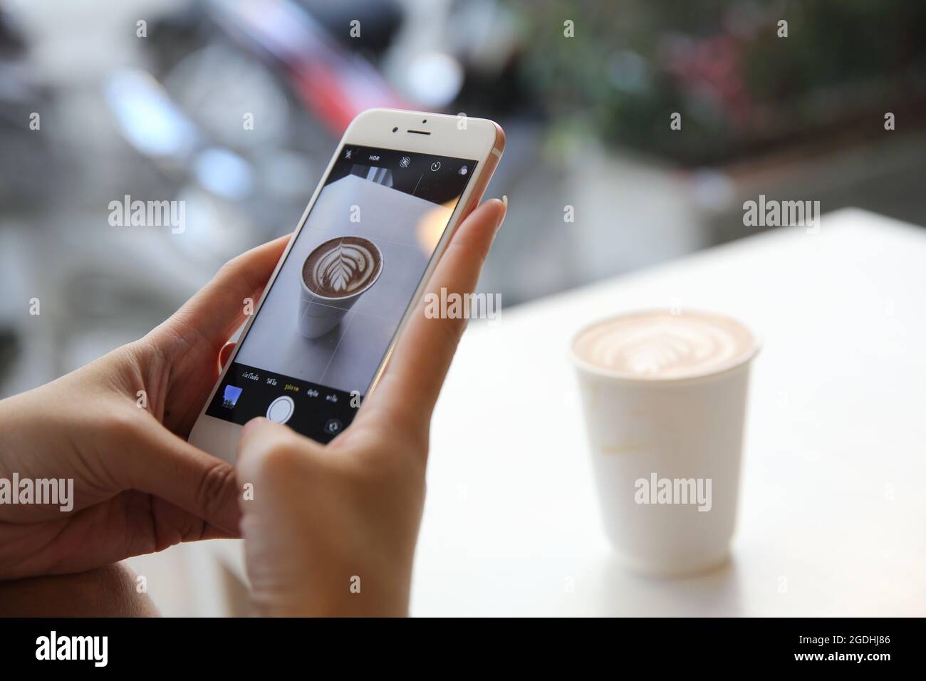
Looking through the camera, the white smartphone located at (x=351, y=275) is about 406 millimeters away.
